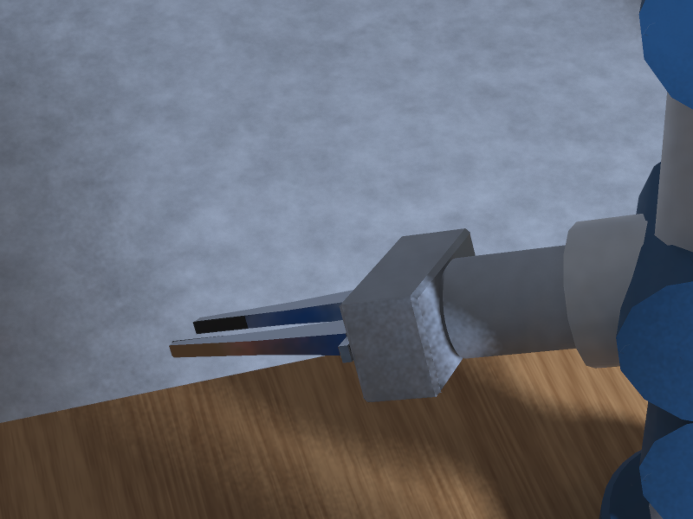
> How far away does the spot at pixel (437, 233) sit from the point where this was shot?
34.4 inches
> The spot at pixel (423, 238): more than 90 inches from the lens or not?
No
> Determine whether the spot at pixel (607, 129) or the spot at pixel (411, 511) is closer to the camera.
The spot at pixel (411, 511)
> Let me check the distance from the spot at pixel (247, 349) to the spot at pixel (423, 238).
4.3 inches
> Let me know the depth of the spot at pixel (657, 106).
105.7 inches
